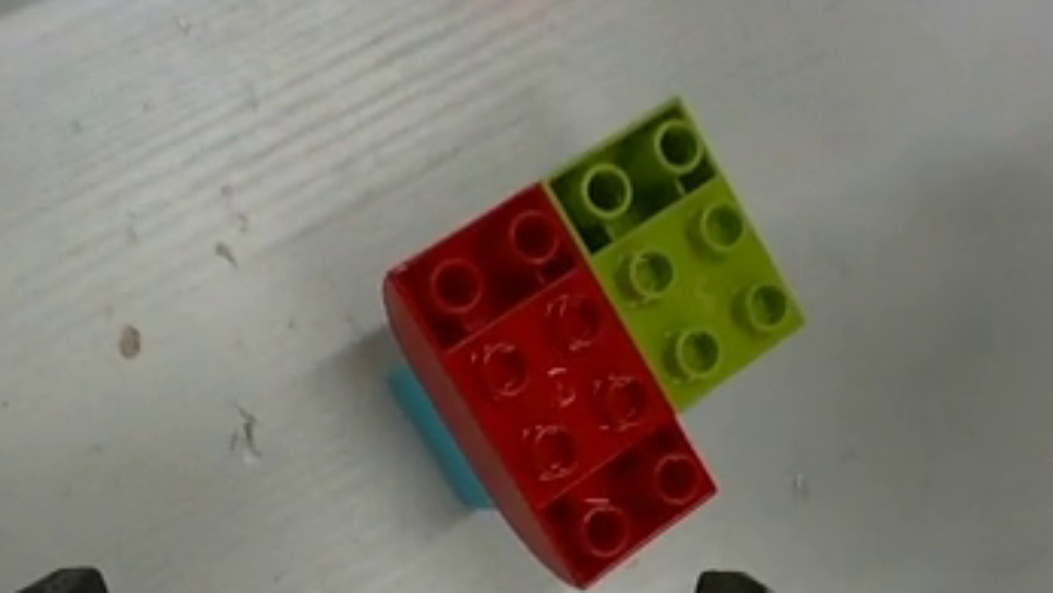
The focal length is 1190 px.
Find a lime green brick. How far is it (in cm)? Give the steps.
Position in the image: (649, 205)
Edges: (611, 142), (744, 367)
Apparent size = √((744 − 611)² + (367 − 142)²) = 261 px
Real size ≈ 4.6 cm
Distance = focal length × real size / apparent size = 1190 × 4.6 / 261 = 21.0 cm
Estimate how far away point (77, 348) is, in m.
0.218
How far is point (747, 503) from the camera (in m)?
0.257
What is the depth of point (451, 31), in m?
0.238
